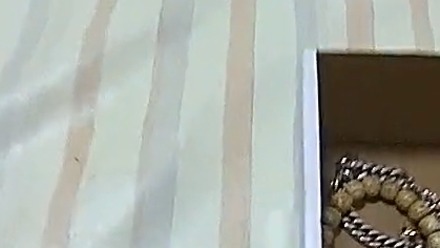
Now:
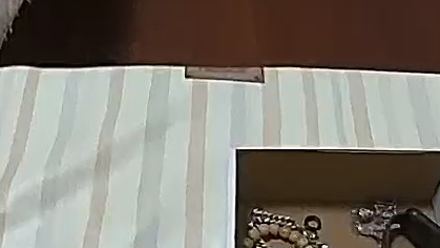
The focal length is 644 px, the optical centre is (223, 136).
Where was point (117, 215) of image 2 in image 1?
[106, 166]
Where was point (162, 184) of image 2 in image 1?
[183, 113]
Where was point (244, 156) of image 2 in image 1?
[329, 62]
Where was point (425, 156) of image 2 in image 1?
out of view
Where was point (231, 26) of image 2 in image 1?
out of view
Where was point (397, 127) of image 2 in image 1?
out of view
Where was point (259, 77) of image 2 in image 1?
out of view
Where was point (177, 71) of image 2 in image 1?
out of view
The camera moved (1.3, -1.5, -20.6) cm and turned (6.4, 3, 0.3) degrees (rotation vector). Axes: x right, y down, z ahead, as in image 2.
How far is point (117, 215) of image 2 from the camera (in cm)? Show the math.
Same point in image 1: (106, 166)
Lens distortion: small
Corrected for the turn = (106, 166) rotated by (-6.4, -3, -0.3) degrees = (70, 240)
Shift in x = 70 - 117 = -47 px
Pixels from centre = 70 - 223 = -153 px
Depth = (focal length * move right - pixels from centre * move ahead) / shift = (644 * 1.3 - (-153) * (-20.6)) / (-47) = (837.2 - 3151.8) / (-47) = -2314.6 / (-47) = 49.2 cm
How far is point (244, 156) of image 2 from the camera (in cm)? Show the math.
Same point in image 1: (329, 62)
Lens distortion: small
Corrected for the turn = (329, 62) rotated by (-6.4, -3, -0.3) degrees = (294, 134)
Shift in x = 294 - 244 = 50 px
Pixels from centre = 294 - 223 = 71 px
Depth = (focal length * move right - pixels from centre * move ahead) / shift = (644 * 1.3 - 71 * (-20.6)) / 50 = (837.2 - (-1462.6)) / 50 = 2299.8 / 50 = 46.0 cm
